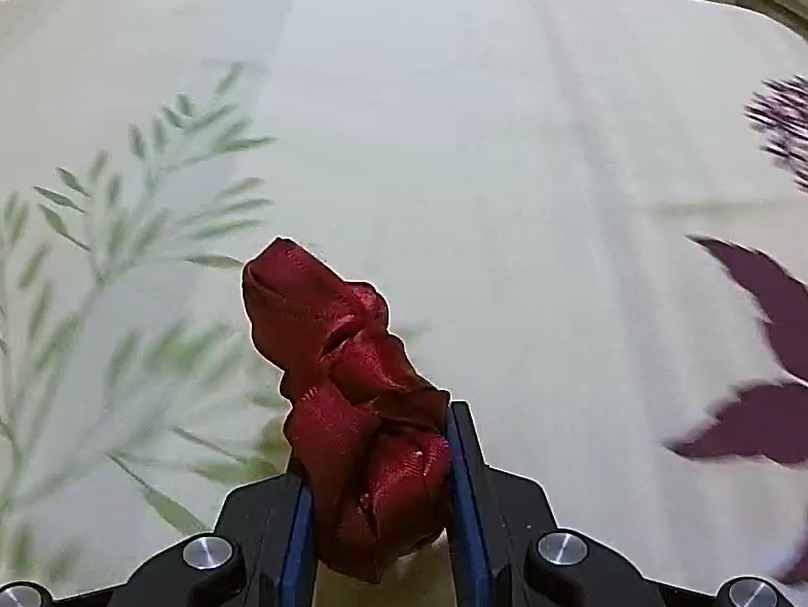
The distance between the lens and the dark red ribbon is 9.9 cm.
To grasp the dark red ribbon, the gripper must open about 2.5 cm.
